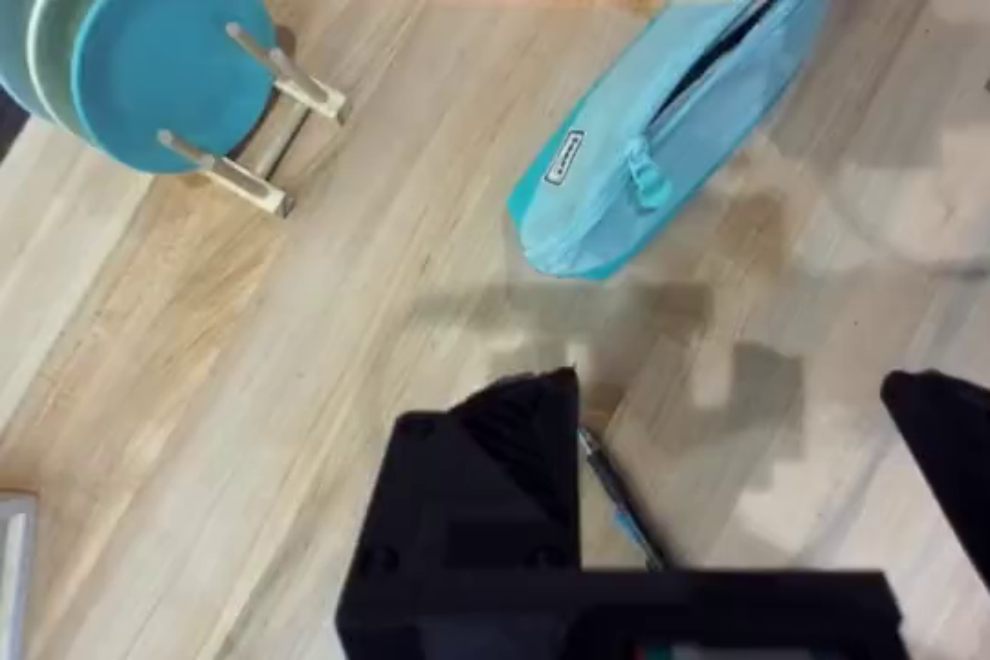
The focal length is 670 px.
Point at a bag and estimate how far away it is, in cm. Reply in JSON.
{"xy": [662, 120], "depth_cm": 31.8}
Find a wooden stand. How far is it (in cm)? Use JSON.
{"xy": [319, 99], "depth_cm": 39.5}
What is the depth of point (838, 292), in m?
0.410
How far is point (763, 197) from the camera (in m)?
0.413
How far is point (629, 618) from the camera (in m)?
0.092
